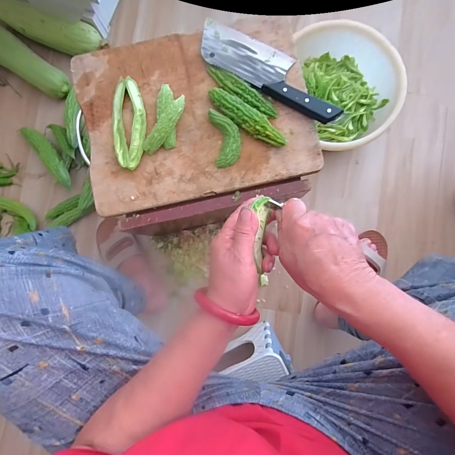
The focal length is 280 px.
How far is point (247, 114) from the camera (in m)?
0.457
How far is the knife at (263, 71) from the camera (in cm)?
47.9
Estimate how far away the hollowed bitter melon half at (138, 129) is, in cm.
48.4
